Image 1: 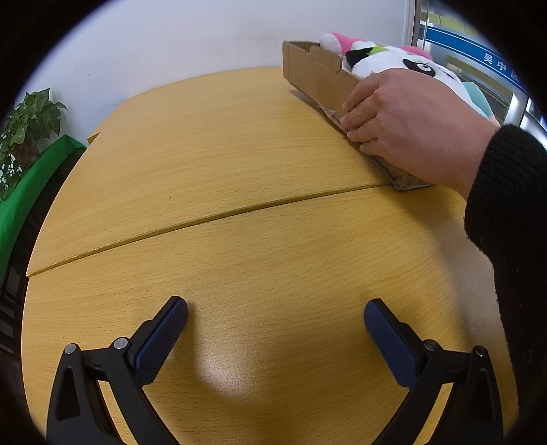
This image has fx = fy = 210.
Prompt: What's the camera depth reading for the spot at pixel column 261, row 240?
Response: Approx. 0.142 metres

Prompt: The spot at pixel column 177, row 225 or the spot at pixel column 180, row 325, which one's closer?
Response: The spot at pixel column 180, row 325

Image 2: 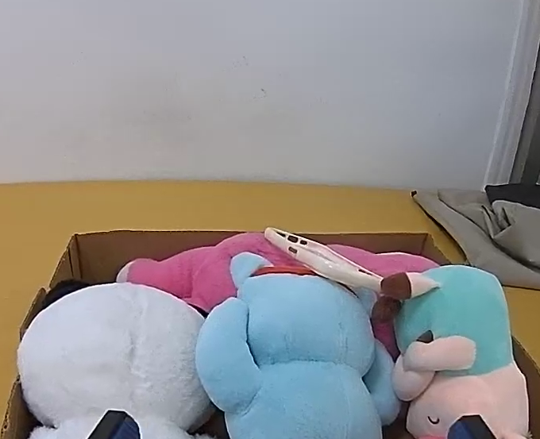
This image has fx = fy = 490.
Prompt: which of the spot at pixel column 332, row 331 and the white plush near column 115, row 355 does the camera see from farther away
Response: The spot at pixel column 332, row 331

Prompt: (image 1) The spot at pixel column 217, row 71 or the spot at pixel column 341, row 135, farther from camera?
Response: The spot at pixel column 217, row 71

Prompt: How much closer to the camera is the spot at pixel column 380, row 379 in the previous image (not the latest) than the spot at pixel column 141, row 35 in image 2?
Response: 0.764 metres

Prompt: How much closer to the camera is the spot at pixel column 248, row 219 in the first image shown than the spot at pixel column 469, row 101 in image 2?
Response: 0.867 metres

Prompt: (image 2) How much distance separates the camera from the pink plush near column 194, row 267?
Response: Approx. 0.502 metres

